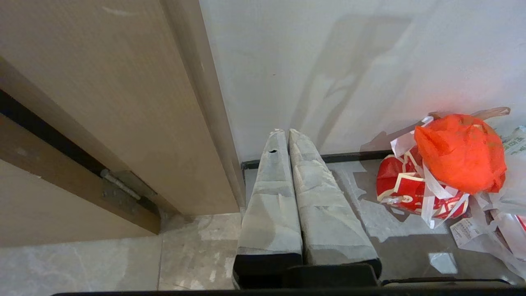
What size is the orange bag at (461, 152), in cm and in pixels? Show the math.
True span ≈ 19.6 cm
Edges: (450, 114), (474, 193)
Span in the image = √((474 − 450)² + (193 − 114)²) = 83 px
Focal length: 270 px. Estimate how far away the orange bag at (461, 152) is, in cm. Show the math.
Depth = focal length × true span ÷ span in the image = 270 × 19.6 ÷ 83 = 63.8 cm
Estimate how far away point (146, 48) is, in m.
0.269
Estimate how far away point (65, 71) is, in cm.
28.9
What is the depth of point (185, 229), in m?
0.826
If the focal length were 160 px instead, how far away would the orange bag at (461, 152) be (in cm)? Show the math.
Depth = focal length × true span ÷ span in the image = 160 × 19.6 ÷ 83 = 37.8 cm
